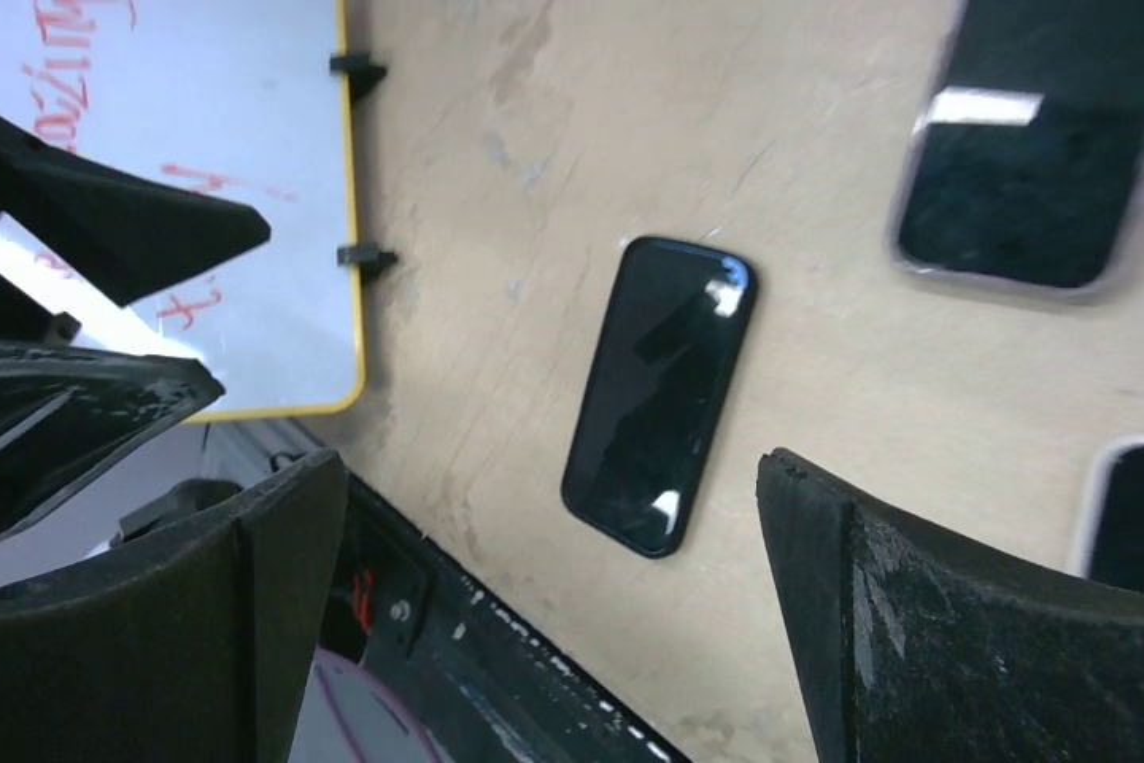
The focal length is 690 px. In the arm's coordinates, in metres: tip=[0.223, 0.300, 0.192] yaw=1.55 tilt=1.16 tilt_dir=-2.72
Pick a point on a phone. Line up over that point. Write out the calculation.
Phone: pixel (684, 290)
Spot straight below the gripper: (865, 456)
Offset right in the image ≈ -0.077 m
Offset up in the image ≈ 0.077 m
Image right, in the arm's axes = (cos(yaw), sin(yaw)) = (cos(1.55), sin(1.55)) = (0.021, 1.000)
Image up, in the arm's axes = (-sin(yaw), cos(yaw)) = (-1.000, 0.021)
Move = offset right × image right + offset up × image up = -0.077 × (0.021, 1.000) + 0.077 × (-1.000, 0.021) = (-0.079, -0.075) m
New position = tip + move = (0.223, 0.300) + (-0.079, -0.075) = (0.144, 0.225) m
Distance to move = √((-0.079)² + (-0.075)²) = 0.109 m
Lined up before moving (within 0.02 m)? 0.109 ≥ 0.02, so no
